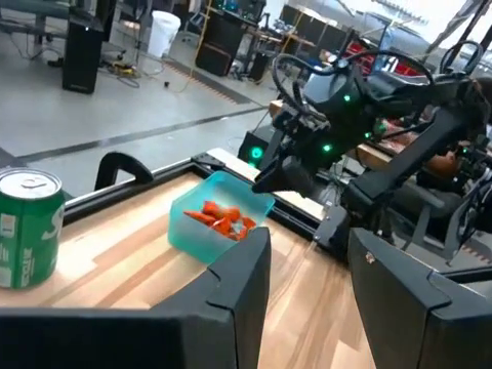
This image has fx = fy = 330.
Question: teleop check: sideways distance from claw to the green can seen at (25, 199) (mm)?
Answer: left: 253

Question: Would the green can remain out ahead of the end effector after it moves 110 millimeters forward? (Y/N)
Answer: Y

